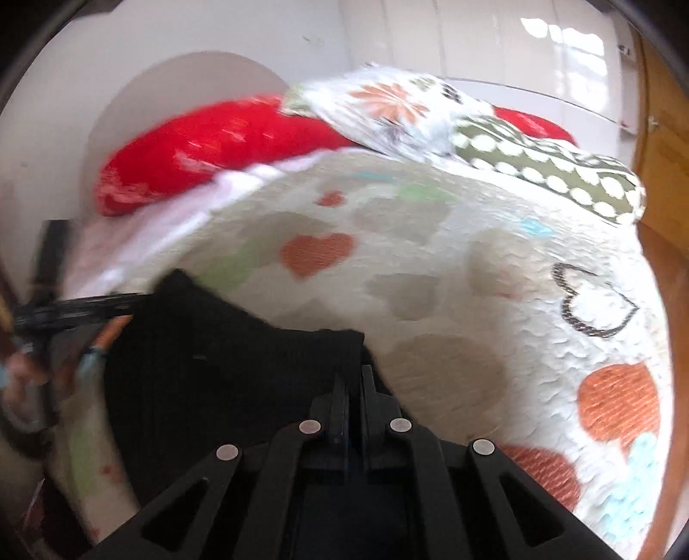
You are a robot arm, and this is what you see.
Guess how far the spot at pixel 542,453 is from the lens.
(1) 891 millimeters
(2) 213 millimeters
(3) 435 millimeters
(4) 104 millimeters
4
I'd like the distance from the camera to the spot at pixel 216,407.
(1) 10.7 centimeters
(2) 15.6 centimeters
2
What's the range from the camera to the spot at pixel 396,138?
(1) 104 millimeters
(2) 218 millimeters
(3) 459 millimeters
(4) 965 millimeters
3
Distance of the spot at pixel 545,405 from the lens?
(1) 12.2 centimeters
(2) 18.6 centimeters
1
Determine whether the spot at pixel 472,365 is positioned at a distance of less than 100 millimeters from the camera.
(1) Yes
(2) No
2
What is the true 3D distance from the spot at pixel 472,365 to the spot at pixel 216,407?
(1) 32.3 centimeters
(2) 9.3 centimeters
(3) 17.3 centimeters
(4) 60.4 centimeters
3
